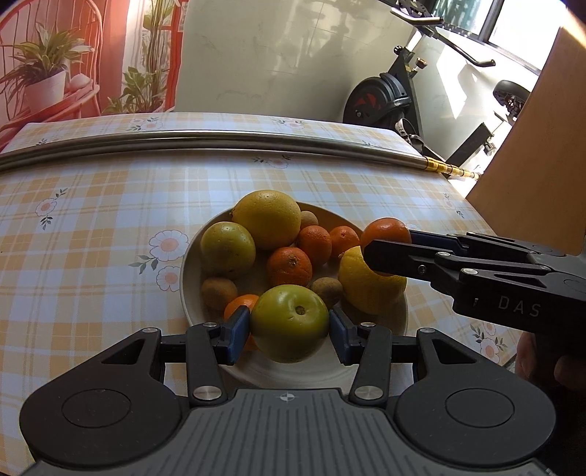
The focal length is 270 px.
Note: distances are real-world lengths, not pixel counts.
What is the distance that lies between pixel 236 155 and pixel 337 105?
1.42 metres

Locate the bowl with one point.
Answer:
[190,264]

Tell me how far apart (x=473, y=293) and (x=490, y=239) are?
0.329 feet

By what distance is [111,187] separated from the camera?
0.27 m

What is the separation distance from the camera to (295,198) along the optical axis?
1.103 feet

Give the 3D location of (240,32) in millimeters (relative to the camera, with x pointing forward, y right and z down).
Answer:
(1022, -235, -1061)

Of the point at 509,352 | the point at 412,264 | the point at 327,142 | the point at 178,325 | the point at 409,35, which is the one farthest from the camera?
the point at 409,35

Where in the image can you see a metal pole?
[220, 141]

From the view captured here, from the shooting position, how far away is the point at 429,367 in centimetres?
6.7

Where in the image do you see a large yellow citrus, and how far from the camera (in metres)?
(267,219), 0.229 metres

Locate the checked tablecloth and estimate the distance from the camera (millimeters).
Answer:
(92, 227), 229 millimeters

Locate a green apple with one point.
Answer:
(289, 322)

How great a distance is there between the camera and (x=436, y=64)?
3.451 feet

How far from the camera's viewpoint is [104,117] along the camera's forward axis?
1.268ft

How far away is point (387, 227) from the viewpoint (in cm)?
16.7

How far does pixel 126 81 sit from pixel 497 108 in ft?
4.16

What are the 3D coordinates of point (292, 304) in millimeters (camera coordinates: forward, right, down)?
(134, 2, 28)

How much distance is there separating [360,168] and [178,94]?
1.19m

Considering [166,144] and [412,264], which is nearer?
[412,264]

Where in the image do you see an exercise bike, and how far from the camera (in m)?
(396, 99), 1.040 m

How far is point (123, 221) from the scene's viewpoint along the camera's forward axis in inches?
9.67

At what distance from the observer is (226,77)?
1.20m

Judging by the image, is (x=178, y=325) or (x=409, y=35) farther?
(x=409, y=35)
